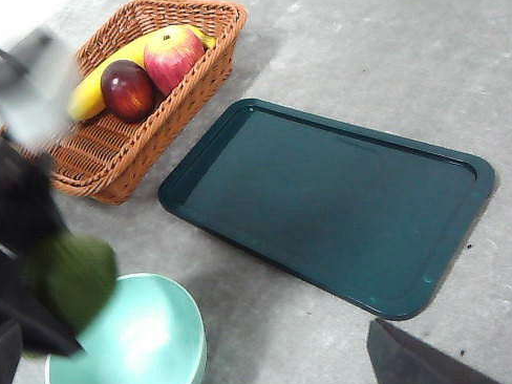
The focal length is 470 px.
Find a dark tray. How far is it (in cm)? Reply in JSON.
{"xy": [333, 207], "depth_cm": 41.2}
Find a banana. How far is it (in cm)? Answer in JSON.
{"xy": [97, 81], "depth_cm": 55.3}
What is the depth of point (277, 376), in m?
0.347
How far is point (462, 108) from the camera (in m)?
0.437
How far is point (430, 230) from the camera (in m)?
0.371
